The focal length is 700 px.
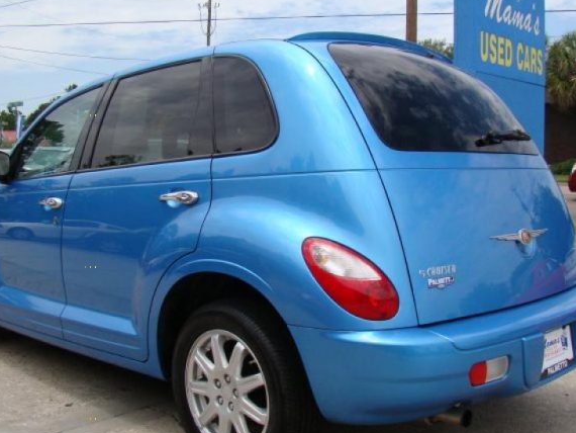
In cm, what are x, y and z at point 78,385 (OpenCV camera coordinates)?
(-125, 101, 418)

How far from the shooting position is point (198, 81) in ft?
11.1

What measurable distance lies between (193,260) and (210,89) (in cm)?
86

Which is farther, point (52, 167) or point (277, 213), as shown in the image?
point (52, 167)

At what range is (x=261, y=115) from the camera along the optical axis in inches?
119

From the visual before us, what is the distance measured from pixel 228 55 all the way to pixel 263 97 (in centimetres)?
38

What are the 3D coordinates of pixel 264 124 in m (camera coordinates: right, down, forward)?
(-0.10, -0.39, 3.00)

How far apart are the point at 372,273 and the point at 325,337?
0.28 metres

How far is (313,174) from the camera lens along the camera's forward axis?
2.72 m

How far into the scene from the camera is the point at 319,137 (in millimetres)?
2763

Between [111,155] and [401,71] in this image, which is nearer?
[401,71]

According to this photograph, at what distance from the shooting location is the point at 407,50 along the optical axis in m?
3.48

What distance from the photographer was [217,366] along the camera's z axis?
9.66ft

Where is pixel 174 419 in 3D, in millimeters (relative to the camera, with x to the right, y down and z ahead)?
(-594, 1058, 3657)

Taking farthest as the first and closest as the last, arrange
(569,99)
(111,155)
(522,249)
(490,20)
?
(569,99)
(490,20)
(111,155)
(522,249)

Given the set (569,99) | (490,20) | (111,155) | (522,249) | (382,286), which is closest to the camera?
(382,286)

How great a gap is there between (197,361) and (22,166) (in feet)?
6.82

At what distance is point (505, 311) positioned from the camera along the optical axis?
9.27ft

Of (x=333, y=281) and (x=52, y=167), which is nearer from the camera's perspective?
(x=333, y=281)

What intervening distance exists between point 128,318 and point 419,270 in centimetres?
154

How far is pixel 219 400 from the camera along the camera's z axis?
2962 mm

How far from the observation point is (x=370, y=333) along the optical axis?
249 cm

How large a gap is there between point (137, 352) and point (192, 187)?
2.85ft
